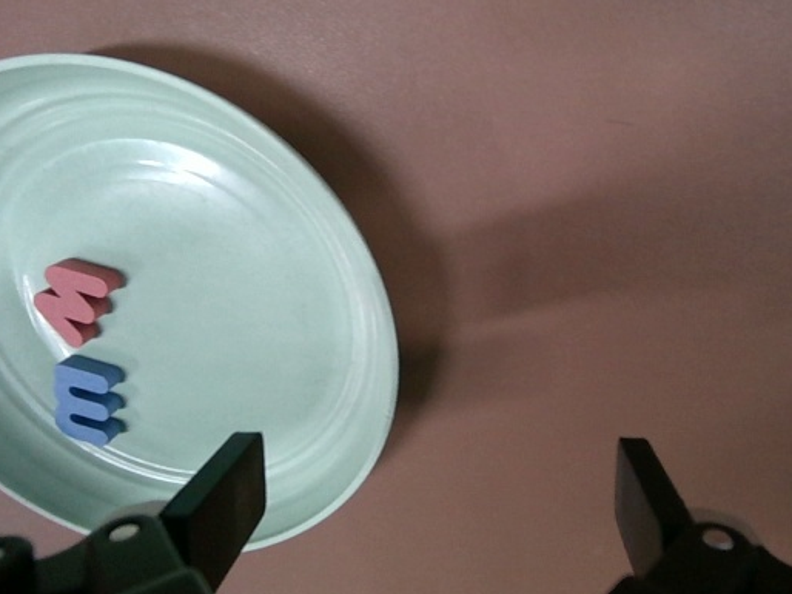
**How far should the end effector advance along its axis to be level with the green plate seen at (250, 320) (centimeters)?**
7.0

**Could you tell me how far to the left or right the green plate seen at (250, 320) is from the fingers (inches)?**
left by 3.1

